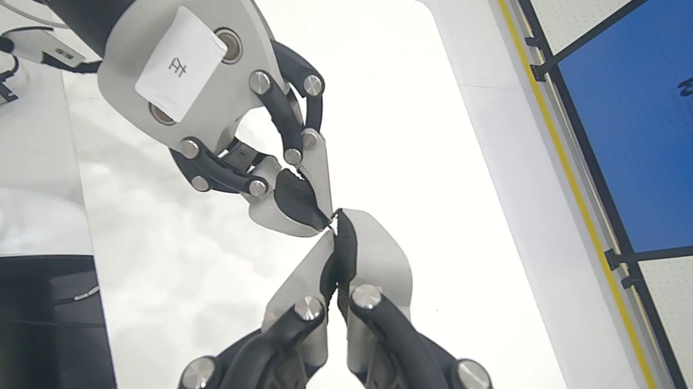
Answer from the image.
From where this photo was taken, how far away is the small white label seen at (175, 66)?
0.11 metres
